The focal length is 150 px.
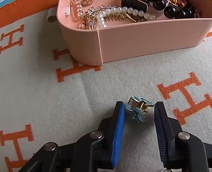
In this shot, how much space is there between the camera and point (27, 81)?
152 mm

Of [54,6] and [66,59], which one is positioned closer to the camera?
[66,59]

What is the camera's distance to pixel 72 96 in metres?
0.142

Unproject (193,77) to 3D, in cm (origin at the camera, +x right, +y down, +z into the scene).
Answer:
(9.0, -0.7, 13.9)

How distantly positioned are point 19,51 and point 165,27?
0.174m

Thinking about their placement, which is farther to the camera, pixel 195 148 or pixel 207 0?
pixel 207 0

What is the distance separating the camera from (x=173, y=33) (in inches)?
5.03

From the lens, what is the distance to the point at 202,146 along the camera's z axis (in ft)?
0.202

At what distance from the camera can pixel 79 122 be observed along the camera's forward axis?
13.1cm

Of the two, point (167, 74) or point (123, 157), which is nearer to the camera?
point (123, 157)

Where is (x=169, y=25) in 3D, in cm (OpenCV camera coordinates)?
(5.4, -5.3, 11.6)

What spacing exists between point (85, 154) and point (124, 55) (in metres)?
0.106

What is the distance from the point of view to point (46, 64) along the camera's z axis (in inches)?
6.27

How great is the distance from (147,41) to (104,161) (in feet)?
0.359

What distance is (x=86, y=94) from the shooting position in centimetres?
14.1

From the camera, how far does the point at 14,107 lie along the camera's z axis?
0.460 ft

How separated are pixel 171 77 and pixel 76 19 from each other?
0.133 m
